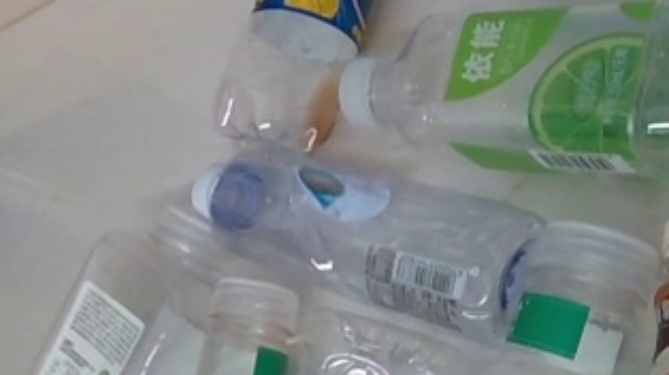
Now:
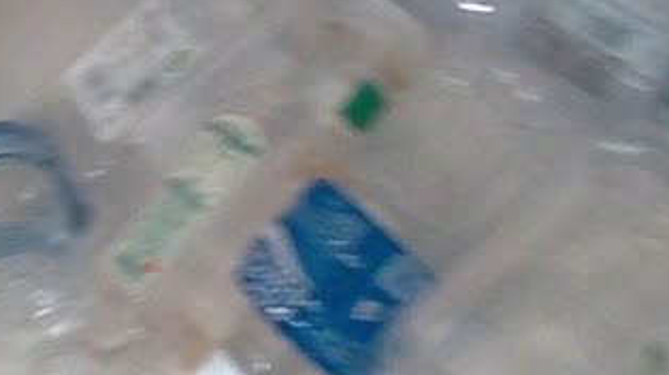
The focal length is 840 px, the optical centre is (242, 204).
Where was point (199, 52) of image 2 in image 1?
[117, 369]
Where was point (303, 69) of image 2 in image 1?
[203, 356]
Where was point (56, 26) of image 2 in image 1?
out of view
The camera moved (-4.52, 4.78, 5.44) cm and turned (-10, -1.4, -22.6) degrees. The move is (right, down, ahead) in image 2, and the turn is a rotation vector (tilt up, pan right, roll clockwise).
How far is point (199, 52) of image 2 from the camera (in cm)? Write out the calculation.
In image 1: (117, 369)
Lens distortion: small
With the camera's turn undone = (117, 369) rotated by (10, 1.4, 22.6) degrees = (114, 168)
Parallax in y = 168 − 52 = 116 px
Pixels from centre = 168 − 204 = -36 px
Depth = (focal length × move down − pixels from centre × move ahead) / parallax = (840 × 4.78 − (-36) × 5.44) / 116 = (4015.2 − (-195.84)) / 116 = 4211.04 / 116 = 36.3 cm
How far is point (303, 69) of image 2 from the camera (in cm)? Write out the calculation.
In image 1: (203, 356)
Lens distortion: small
With the camera's turn undone = (203, 356) rotated by (10, 1.4, 22.6) degrees = (197, 189)
Parallax in y = 189 − 69 = 120 px
Pixels from centre = 189 − 204 = -15 px
Depth = (focal length × move down − pixels from centre × move ahead) / parallax = (840 × 4.78 − (-15) × 5.44) / 120 = (4015.2 − (-81.6)) / 120 = 4096.8 / 120 = 34.1 cm
